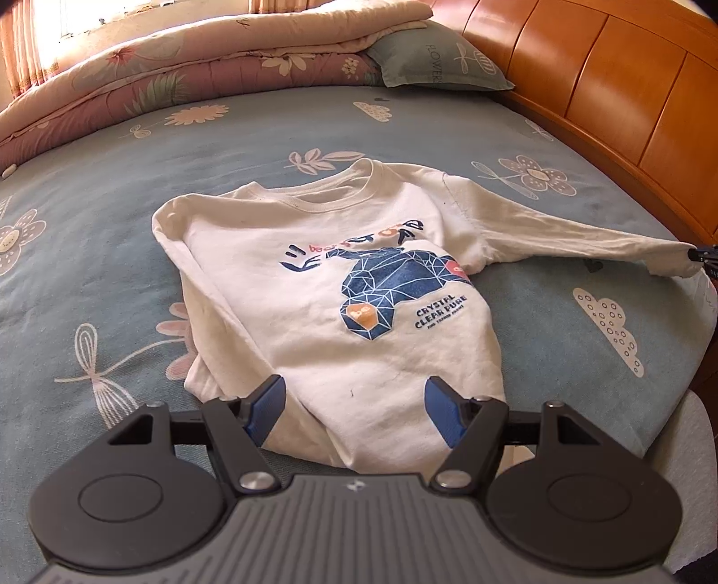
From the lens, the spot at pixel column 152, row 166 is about 44 centimeters away.
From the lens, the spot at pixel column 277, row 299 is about 24 centimeters away.
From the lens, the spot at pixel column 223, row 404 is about 9 centimeters away.
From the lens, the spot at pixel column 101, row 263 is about 30 centimeters away.
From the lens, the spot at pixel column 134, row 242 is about 32 centimeters away.
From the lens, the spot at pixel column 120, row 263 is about 30 centimeters away.
